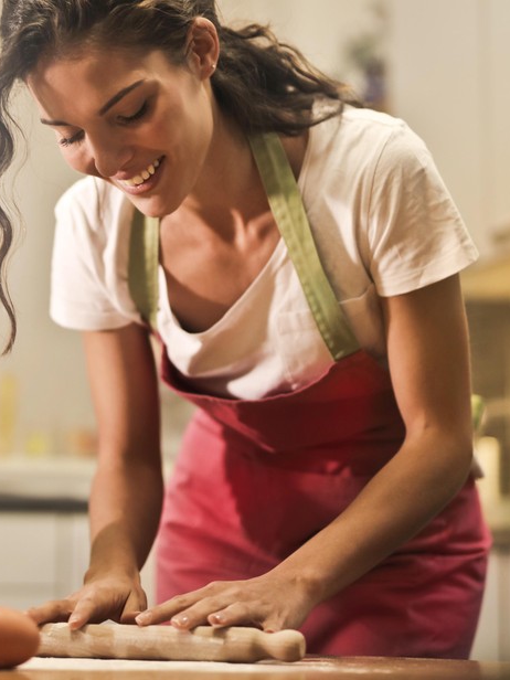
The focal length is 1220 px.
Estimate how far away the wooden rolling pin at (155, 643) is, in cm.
93.2
